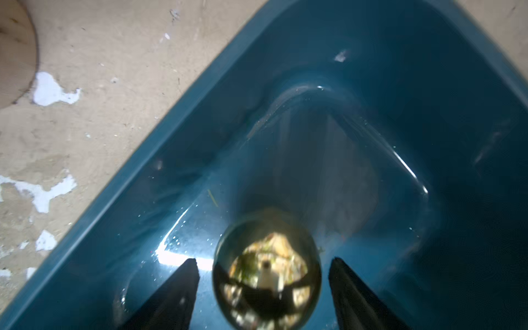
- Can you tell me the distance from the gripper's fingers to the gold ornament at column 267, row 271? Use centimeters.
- Approx. 1.3 centimeters
